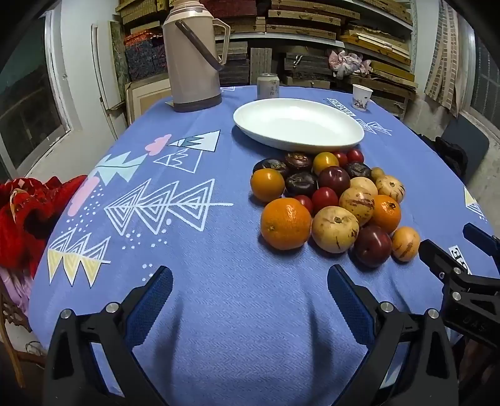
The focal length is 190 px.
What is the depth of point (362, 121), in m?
0.434
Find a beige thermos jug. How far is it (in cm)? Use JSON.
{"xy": [195, 64], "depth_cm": 38.8}
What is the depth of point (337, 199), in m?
0.192
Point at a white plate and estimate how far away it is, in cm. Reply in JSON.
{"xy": [289, 124], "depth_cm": 36.6}
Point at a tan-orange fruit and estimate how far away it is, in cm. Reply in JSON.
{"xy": [285, 220], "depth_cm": 15.9}
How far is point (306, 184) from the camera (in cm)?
21.4
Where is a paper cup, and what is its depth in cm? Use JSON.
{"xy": [362, 95], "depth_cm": 46.3}
